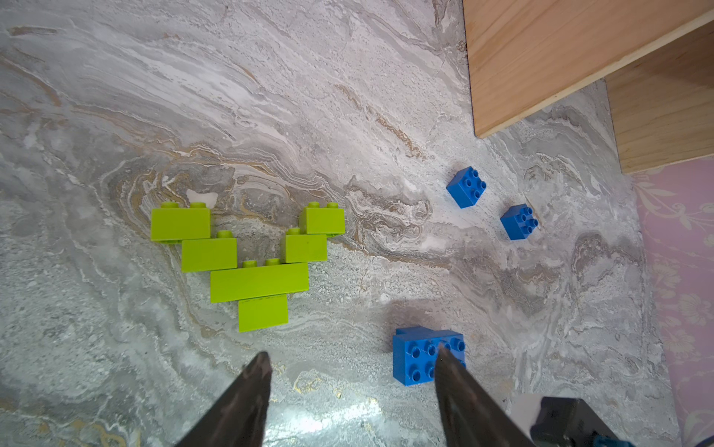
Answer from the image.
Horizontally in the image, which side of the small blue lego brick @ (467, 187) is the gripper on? left
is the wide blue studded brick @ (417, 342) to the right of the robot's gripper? yes
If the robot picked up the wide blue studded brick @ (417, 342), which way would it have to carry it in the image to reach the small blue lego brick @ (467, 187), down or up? up
